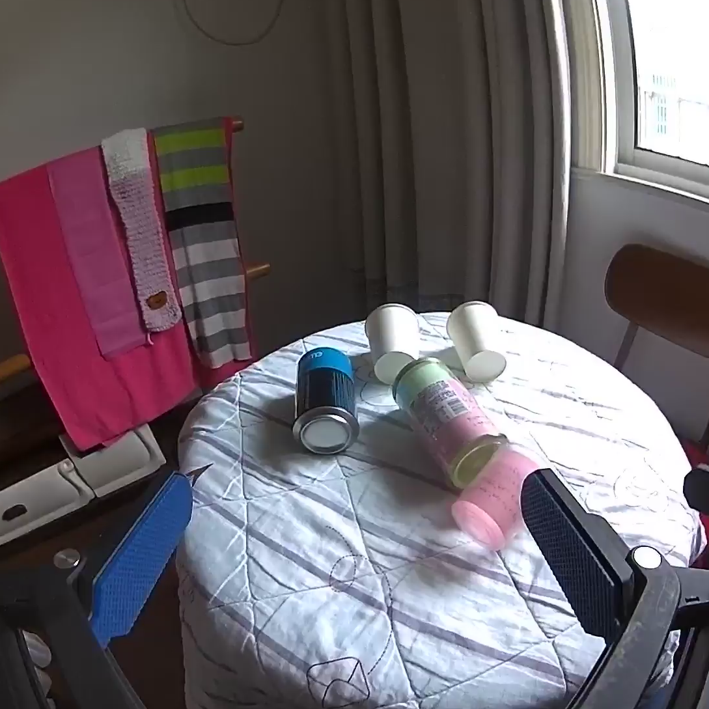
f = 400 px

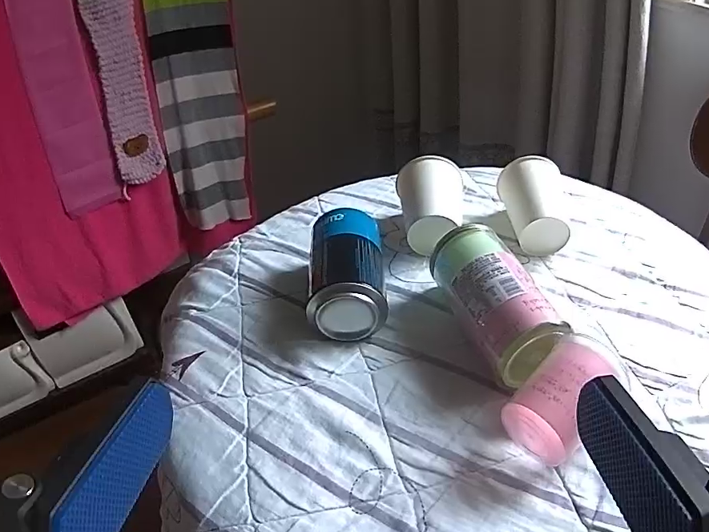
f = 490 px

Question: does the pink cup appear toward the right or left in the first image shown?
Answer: Right

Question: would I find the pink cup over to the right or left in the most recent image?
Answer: Right

